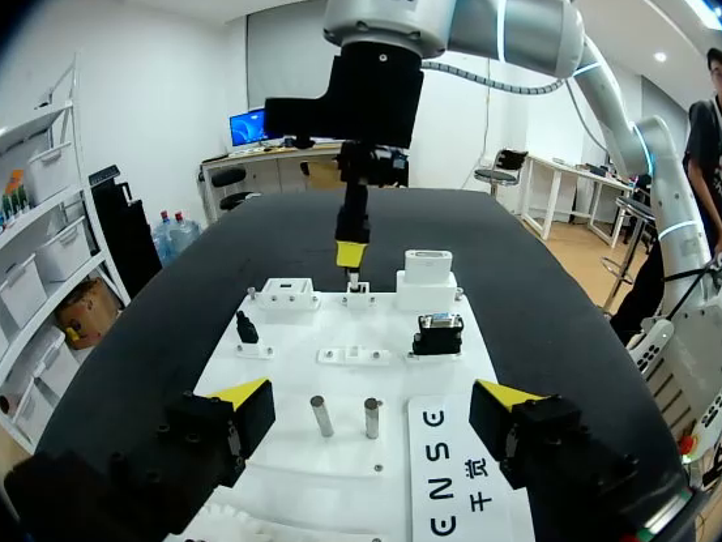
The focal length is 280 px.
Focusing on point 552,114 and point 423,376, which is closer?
point 423,376

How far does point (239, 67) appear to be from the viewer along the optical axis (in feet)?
8.018

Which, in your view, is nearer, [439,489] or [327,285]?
[439,489]

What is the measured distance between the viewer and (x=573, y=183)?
2408mm

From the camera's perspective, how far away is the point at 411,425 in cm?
16.4

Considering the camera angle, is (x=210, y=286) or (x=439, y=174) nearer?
(x=210, y=286)

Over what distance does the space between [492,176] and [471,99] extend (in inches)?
51.48

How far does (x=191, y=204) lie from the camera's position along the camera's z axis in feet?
7.321

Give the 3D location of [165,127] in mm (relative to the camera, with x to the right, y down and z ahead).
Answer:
(-1699, -1259, 1689)

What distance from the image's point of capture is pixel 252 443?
0.256 ft

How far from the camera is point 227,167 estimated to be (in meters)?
2.496

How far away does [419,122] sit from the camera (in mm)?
2605

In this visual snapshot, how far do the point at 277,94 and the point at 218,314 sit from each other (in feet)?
11.098

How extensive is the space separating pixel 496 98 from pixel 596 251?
6.393 feet

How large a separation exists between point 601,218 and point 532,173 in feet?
5.101

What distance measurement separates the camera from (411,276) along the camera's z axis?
0.861 feet

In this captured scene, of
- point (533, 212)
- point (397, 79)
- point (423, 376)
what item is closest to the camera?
point (397, 79)

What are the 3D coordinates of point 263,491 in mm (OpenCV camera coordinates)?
(-62, 134, 121)

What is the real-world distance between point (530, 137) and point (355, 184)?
2872 mm

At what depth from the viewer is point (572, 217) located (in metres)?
2.639

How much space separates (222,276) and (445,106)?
297.3cm

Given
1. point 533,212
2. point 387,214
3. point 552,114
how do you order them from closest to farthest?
point 387,214 → point 552,114 → point 533,212

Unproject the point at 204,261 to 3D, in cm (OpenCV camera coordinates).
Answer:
(-26.4, -1.8, 41.1)
